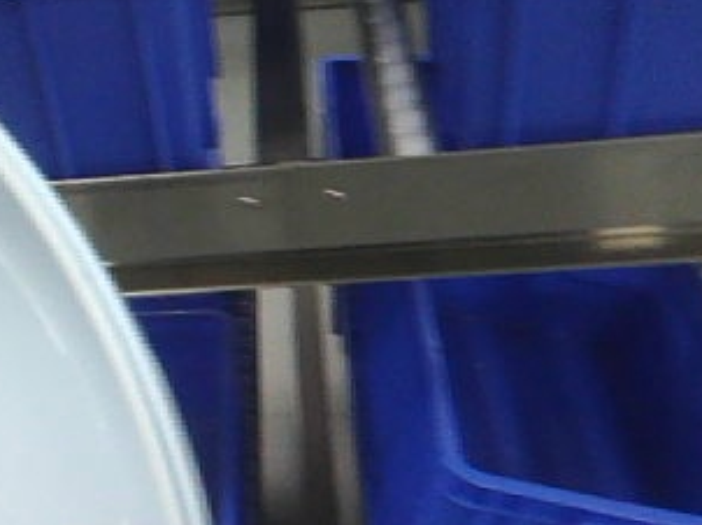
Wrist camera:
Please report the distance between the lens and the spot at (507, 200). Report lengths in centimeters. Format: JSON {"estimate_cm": 78.2}
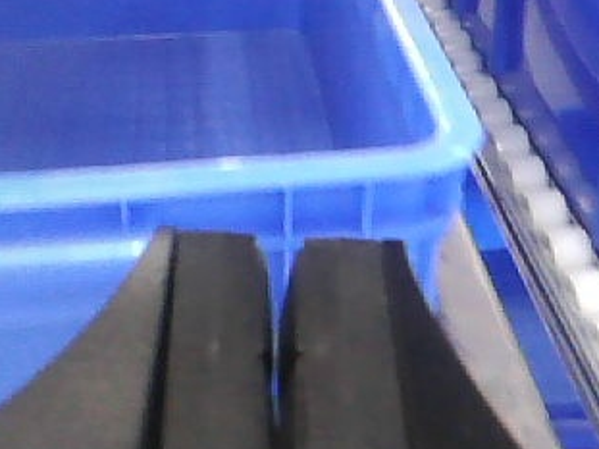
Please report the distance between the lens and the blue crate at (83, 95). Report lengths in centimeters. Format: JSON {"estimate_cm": 62.6}
